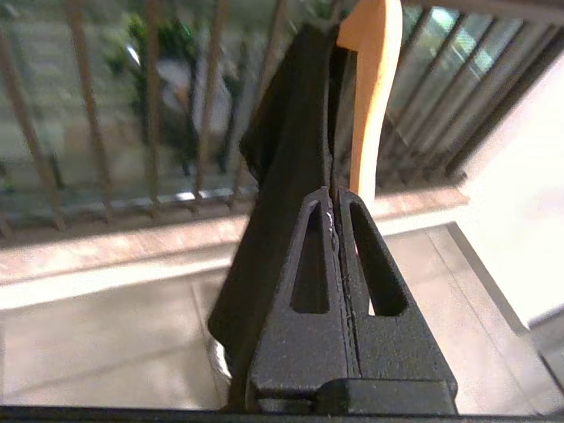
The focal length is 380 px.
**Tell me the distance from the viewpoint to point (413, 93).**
The distance between the lens and point (413, 93) is 1.17 metres.

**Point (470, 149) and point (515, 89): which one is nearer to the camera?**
Looking at point (470, 149) and point (515, 89), the camera sits closer to point (515, 89).

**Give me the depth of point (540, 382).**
The range from the camera to point (540, 382) is 1.57 metres.

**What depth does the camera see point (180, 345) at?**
The range from the camera to point (180, 345) is 1.33 metres.

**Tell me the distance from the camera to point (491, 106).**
Point (491, 106) has a depth from the camera of 1.37 metres.

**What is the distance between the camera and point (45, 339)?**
The distance between the camera and point (45, 339) comes out to 1.25 metres.

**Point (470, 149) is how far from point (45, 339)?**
distance from point (45, 339) to point (470, 149) is roughly 1.69 metres

